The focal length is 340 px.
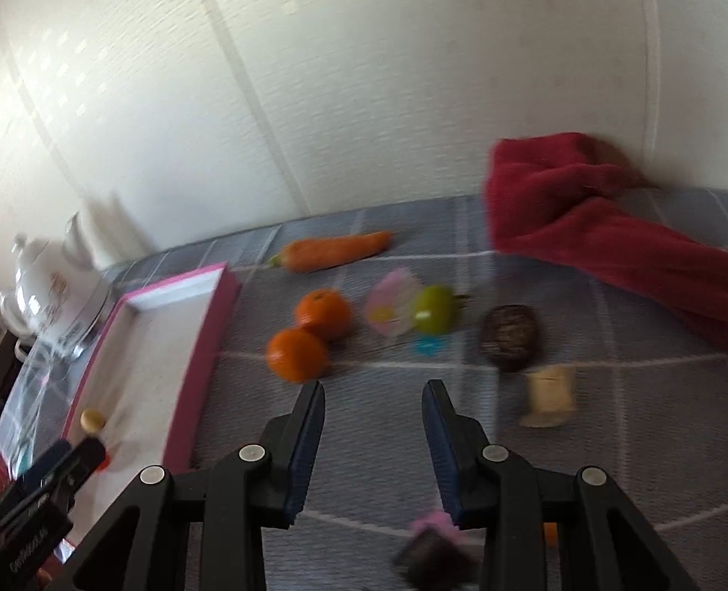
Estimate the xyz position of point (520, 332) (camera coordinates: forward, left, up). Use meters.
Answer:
(0.185, -0.092, -0.022)

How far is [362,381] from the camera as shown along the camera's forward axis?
0.221 m

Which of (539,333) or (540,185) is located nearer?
(539,333)

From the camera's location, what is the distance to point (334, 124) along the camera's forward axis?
30.0cm

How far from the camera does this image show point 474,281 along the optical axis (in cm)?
24.9

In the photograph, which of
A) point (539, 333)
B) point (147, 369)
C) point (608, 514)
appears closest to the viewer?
point (608, 514)

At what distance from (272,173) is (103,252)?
0.433 meters

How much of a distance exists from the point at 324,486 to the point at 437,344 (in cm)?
11.8

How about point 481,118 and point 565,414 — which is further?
point 481,118

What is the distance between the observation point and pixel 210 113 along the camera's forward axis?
301 mm

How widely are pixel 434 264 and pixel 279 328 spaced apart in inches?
5.46

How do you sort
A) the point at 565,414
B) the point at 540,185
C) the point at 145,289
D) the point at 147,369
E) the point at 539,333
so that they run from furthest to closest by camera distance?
the point at 145,289 > the point at 147,369 > the point at 540,185 > the point at 539,333 > the point at 565,414

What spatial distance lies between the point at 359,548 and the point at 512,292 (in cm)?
19.8

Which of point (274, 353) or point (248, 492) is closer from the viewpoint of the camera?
point (248, 492)

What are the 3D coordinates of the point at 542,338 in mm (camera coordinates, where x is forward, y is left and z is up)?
(199, -117, -28)

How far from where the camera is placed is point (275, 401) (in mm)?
229

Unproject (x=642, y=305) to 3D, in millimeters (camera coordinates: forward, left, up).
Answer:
(185, -201, -7)

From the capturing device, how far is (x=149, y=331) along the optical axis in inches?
13.21

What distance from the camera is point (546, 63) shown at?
8.32 inches

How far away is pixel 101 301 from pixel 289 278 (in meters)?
0.333

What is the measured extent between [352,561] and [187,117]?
0.426 metres

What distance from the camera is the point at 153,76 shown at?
10.37 inches

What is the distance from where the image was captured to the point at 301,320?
0.237m
